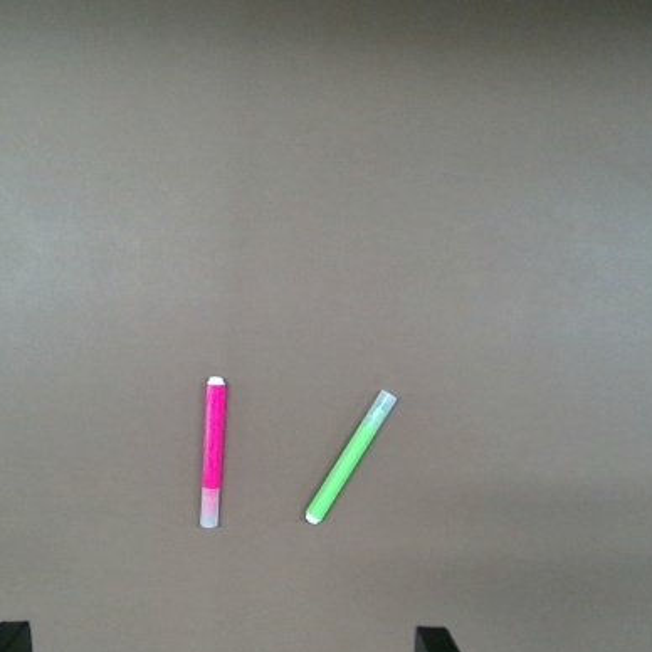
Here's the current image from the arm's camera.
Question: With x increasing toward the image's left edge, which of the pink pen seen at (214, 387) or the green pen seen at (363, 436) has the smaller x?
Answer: The green pen

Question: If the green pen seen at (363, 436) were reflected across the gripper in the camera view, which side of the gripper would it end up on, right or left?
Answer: Left

